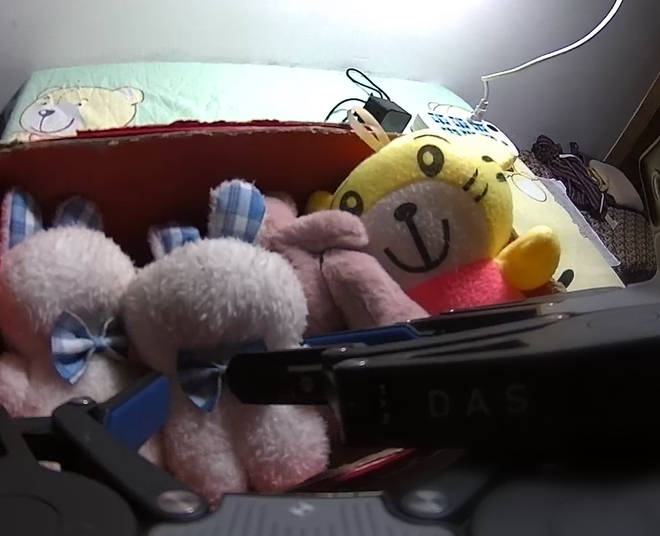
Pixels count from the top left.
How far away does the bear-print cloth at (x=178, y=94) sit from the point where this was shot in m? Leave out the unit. 0.494
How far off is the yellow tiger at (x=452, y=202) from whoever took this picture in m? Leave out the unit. 0.221
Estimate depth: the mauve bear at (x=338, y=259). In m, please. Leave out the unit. 0.217
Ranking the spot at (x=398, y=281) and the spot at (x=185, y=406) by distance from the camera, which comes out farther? spot at (x=398, y=281)
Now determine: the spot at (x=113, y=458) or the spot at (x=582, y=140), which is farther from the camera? spot at (x=582, y=140)
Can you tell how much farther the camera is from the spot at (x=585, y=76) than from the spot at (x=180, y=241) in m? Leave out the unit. 0.722
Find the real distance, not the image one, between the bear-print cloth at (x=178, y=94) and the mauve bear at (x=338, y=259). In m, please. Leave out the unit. 0.407
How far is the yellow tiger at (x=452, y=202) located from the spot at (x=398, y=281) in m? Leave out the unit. 0.052
